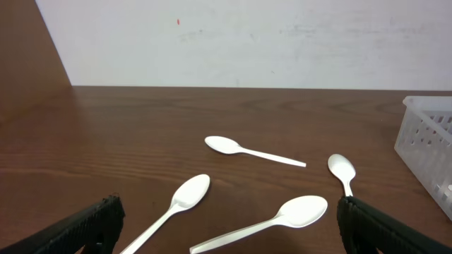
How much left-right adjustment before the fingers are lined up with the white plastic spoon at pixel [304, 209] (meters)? 0.092 m right
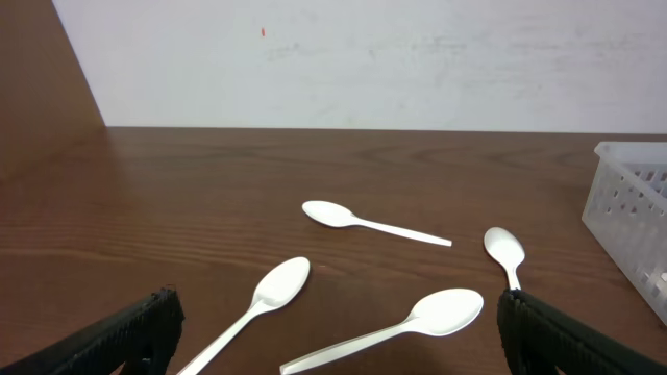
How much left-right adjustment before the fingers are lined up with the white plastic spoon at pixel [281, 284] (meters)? 0.048 m left
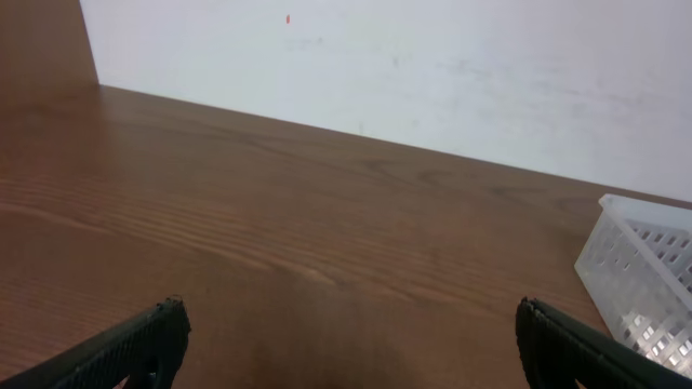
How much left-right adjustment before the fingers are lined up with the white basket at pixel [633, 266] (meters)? 0.244 m right
